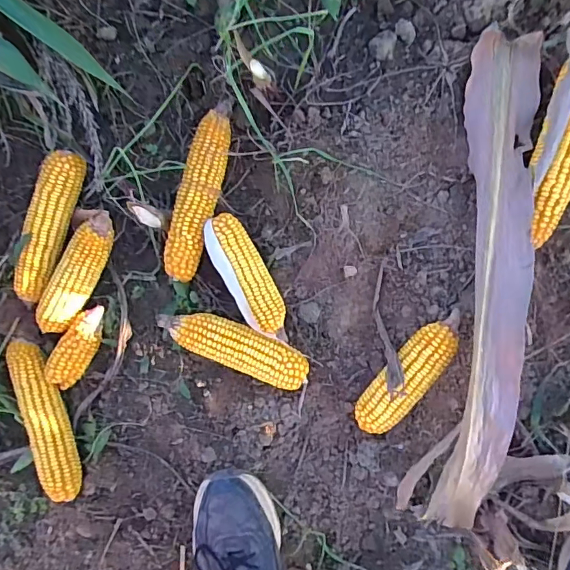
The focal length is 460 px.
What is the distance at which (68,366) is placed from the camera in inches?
23.53

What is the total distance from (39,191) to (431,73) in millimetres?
497

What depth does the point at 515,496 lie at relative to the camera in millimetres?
566

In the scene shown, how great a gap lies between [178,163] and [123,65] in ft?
0.504

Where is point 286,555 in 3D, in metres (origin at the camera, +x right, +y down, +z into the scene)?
(0.002, 0.344, 0.588)

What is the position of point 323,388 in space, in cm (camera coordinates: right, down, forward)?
(4.8, 12.9, 57.8)

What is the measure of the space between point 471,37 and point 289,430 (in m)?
0.508

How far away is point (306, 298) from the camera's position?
582 millimetres

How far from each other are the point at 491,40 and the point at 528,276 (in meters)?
0.261

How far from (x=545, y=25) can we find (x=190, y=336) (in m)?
0.533

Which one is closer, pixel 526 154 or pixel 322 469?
pixel 526 154

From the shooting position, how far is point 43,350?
0.618 metres

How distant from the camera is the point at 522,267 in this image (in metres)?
0.481

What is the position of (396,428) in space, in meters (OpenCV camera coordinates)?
(0.136, 0.174, 0.561)

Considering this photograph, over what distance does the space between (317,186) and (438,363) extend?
25.0cm

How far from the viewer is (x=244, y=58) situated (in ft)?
1.630

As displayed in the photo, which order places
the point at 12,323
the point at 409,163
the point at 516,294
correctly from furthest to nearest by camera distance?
the point at 12,323 → the point at 409,163 → the point at 516,294

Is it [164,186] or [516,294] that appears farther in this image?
[164,186]

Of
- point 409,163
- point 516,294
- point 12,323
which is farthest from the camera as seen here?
point 12,323

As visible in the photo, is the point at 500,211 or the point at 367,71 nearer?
the point at 500,211

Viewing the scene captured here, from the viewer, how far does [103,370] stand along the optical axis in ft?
2.036

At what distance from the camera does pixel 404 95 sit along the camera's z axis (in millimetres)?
532

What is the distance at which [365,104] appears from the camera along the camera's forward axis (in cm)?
55.1
